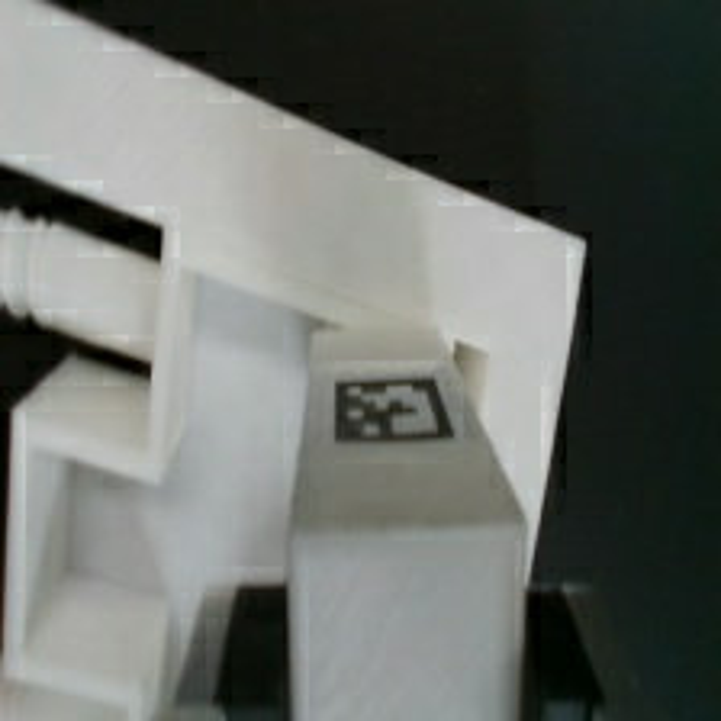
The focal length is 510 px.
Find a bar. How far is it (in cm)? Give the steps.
Pixel: (400, 516)
Endpoints: (294, 524), (523, 524)
Apparent size = 523 - 294 = 229 px
Real size ≈ 2.9 cm
Depth = focal length · real size / apparent size = 510 · 2.9 / 229 = 6.5 cm
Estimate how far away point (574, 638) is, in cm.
7.6
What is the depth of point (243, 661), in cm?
7.2
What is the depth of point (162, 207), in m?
0.117
